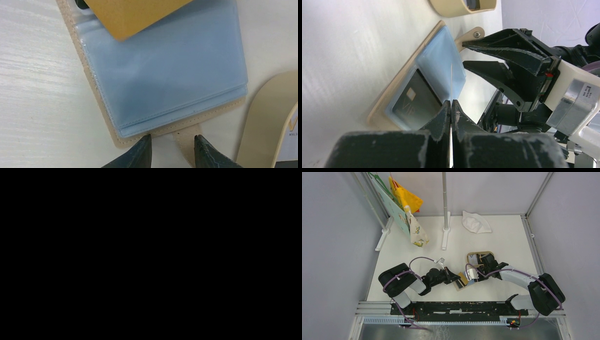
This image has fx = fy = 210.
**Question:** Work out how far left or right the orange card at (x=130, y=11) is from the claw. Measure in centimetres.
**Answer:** 2.1 to the left

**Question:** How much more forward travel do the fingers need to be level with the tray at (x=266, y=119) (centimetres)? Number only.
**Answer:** 0.8

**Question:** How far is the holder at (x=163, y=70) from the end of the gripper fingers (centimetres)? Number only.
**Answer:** 4.9

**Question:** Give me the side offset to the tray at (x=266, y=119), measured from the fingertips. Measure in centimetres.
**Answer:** 6.5 to the right

